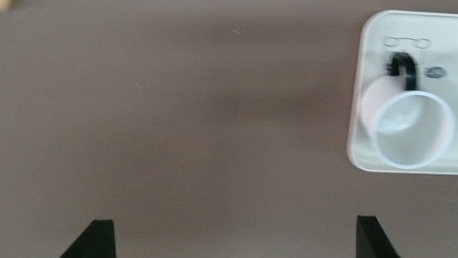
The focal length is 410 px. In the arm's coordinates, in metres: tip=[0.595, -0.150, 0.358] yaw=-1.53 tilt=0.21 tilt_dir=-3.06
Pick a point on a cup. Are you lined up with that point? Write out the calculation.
Cup: pixel (406, 121)
Where the gripper would land: (252, 38)
Error right in the picture ≈ 0.203 m
Error up in the picture ≈ -0.117 m
Picture right, in the arm's axes = (cos(yaw), sin(yaw)) = (cos(-1.53), sin(-1.53)) = (0.041, -0.999)
Picture up, in the arm's axes = (-sin(yaw), cos(yaw)) = (0.999, 0.041)
Move = error right × picture right + error up × picture up = 0.203 × (0.041, -0.999) + (-0.117) × (0.999, 0.041) = (-0.109, -0.208) m
Target = tip + move = (0.595, -0.150) + (-0.109, -0.208) = (0.486, -0.358) m
Length of the move = √((-0.109)² + (-0.208)²) = 0.235 m
Lined up (within 0.02 m)? 0.235 ≥ 0.02, so no
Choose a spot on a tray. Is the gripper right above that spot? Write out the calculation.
Tray: pixel (446, 43)
Where the gripper would land: (252, 38)
Error right in the picture ≈ 0.247 m
Error up in the picture ≈ -0.013 m
Picture right, in the arm's axes = (cos(yaw), sin(yaw)) = (cos(-1.53), sin(-1.53)) = (0.041, -0.999)
Picture up, in the arm's axes = (-sin(yaw), cos(yaw)) = (0.999, 0.041)
Move = error right × picture right + error up × picture up = 0.247 × (0.041, -0.999) + (-0.013) × (0.999, 0.041) = (-0.003, -0.247) m
Target = tip + move = (0.595, -0.150) + (-0.003, -0.247) = (0.592, -0.397) m
Length of the move = √((-0.003)² + (-0.247)²) = 0.247 m
Lined up (within 0.02 m)? 0.247 ≥ 0.02, so no
